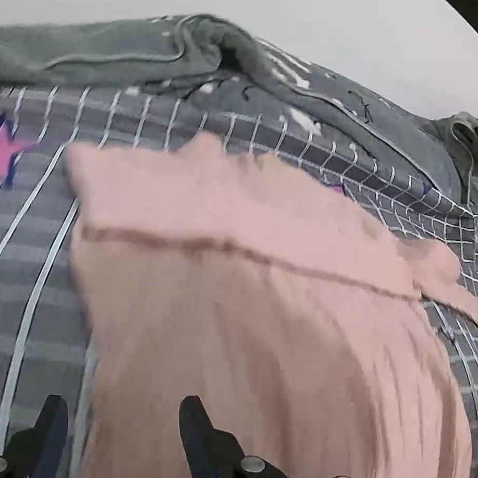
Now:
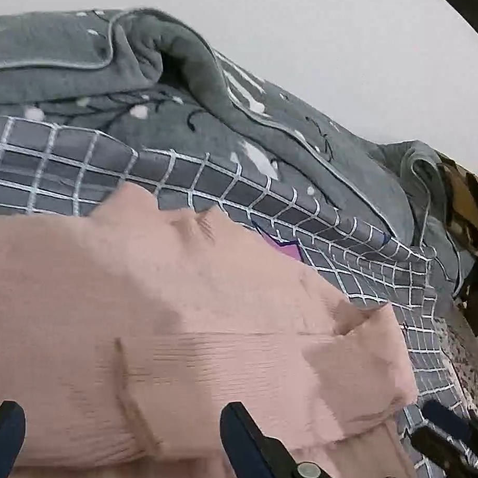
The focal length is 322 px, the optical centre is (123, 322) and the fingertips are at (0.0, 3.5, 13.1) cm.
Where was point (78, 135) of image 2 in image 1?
[165, 102]
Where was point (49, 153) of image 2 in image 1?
[145, 115]
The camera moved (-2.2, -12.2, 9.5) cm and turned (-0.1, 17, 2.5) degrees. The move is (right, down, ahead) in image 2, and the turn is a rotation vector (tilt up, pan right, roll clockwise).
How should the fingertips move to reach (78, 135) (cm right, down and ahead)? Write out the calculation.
Match in image 1: (165, 102)
Lens distortion: too large to triangulate
Estimated depth: about 26.5 cm
Right of the camera: about -4.2 cm
Down from the camera: about -17.7 cm
Offset = (right, down, depth) - fingertips = (-4.2, -17.7, 26.5) - (0.0, 3.5, 13.1) = (-4.2, -21.2, 13.4) cm
Between the fingers? no
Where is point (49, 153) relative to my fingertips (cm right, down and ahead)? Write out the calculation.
Match in image 1: (145, 115)
Lens distortion: too large to triangulate
Estimated depth: about 26.0 cm
Right of the camera: about -6.8 cm
Down from the camera: about -15.5 cm
Offset = (right, down, depth) - fingertips = (-6.8, -15.5, 26.0) - (0.0, 3.5, 13.1) = (-6.8, -19.0, 12.9) cm
Between the fingers? no
